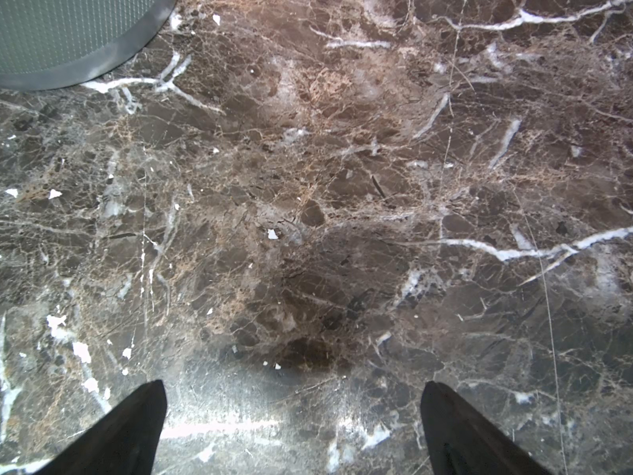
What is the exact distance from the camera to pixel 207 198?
0.579 feet

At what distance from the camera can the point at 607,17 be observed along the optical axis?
0.761ft

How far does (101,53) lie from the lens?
0.174 meters

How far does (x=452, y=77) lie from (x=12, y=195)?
1.045ft

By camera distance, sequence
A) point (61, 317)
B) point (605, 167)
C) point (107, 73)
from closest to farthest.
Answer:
point (61, 317) → point (107, 73) → point (605, 167)

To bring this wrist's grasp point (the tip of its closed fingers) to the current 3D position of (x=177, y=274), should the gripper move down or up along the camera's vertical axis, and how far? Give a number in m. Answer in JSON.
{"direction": "up", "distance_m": 0.030}

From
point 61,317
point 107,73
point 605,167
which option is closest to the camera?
point 61,317

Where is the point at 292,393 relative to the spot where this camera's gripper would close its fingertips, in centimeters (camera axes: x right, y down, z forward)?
(-0.6, 3.8, 7.2)

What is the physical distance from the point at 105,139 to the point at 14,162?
0.063 metres

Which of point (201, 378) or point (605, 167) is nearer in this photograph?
point (201, 378)

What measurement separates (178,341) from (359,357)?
11.6 cm

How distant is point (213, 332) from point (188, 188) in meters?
0.092

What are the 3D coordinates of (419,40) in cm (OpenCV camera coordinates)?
(7.6, -13.7, 21.2)

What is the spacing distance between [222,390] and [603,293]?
0.258 m

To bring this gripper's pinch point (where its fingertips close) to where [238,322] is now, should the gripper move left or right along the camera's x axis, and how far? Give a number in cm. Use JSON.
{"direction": "left", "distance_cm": 4.0}

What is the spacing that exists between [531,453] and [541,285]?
98 millimetres

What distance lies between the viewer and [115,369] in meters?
0.153

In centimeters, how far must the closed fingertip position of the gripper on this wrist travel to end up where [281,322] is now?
7.8

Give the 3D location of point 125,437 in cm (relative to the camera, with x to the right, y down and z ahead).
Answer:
(-5.3, 5.2, 6.7)

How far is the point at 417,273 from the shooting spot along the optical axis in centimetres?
18.5

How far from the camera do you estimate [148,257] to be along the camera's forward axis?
0.166 meters

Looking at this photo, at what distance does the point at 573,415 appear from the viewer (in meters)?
0.182

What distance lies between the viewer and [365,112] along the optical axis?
19.9 cm

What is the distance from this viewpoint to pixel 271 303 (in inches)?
6.72

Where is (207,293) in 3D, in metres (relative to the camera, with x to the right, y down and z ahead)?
(-0.071, 0.034, 0.167)

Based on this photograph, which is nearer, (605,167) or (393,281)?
(393,281)
